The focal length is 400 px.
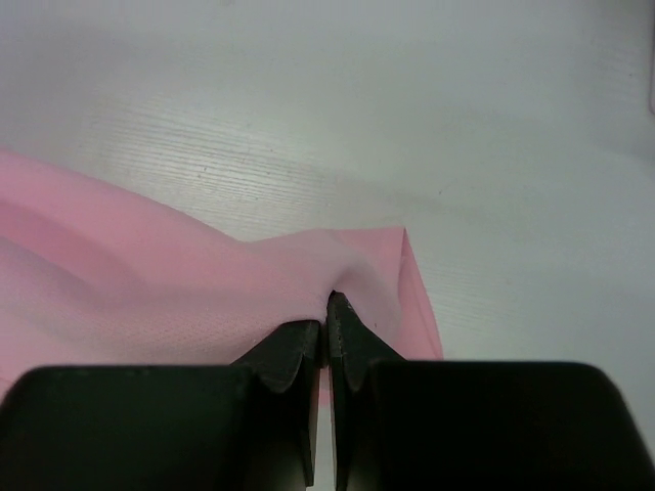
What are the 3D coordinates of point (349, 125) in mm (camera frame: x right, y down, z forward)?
(22, -103, 351)

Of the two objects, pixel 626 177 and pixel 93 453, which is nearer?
pixel 93 453

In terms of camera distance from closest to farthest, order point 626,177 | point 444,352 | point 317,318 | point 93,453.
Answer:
point 93,453 → point 317,318 → point 444,352 → point 626,177

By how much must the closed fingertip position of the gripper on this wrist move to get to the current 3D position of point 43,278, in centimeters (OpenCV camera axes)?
(-17.1, 0.1, 9.4)

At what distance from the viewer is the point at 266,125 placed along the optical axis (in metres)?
0.349

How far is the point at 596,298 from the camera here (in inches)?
13.11

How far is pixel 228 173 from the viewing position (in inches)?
13.43

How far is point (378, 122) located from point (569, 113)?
0.173 metres

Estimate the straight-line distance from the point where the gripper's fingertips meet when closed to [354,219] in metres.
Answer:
0.195

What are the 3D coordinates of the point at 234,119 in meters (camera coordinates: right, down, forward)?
(-0.077, -0.108, 0.349)

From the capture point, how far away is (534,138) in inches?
13.91

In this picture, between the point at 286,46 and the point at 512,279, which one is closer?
the point at 512,279

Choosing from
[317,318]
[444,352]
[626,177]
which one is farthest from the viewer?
[626,177]

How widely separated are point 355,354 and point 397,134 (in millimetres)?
296

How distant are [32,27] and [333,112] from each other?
0.281 m

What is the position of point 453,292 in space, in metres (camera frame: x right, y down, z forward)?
(0.107, 0.040, 0.330)

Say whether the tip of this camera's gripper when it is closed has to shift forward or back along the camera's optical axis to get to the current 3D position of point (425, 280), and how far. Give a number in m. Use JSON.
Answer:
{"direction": "forward", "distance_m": 0.182}

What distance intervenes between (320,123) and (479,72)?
0.152 meters

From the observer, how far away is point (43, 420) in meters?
0.031

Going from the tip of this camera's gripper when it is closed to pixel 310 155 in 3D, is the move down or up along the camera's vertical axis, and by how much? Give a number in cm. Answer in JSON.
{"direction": "up", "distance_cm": 9.6}

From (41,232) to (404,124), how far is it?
0.289m

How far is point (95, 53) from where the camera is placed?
35.5cm

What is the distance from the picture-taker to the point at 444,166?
34.7 centimetres

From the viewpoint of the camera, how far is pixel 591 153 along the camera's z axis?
352 millimetres

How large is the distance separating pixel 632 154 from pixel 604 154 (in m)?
0.026

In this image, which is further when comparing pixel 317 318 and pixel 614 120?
pixel 614 120

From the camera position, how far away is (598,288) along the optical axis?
334 millimetres
